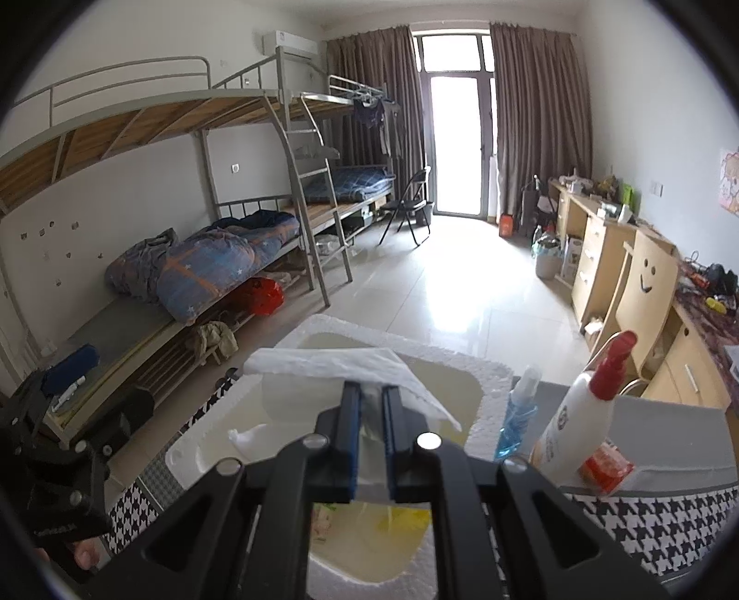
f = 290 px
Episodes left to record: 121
Check: the spot at pixel [555, 420] nearer than 0.4 m to camera? Answer in JSON. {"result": true}
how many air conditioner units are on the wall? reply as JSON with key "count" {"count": 1}
Given the blue spray bottle near [517, 415] and the spot near [332, 365], return the one closer to the camera. Answer in JSON. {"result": "spot near [332, 365]"}
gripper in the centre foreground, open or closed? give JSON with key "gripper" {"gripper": "closed"}
Find the real distance, not the image one, between the spot near [332, 365] and the blue spray bottle near [517, 415]. Report lengths in m. Answer in JSON. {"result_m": 0.19}
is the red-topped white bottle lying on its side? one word No
Which of the spot at pixel [190, 179] and the spot at pixel [408, 241] is the camera farther from? Answer in JSON. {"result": "spot at pixel [408, 241]"}
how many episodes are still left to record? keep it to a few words 121 episodes
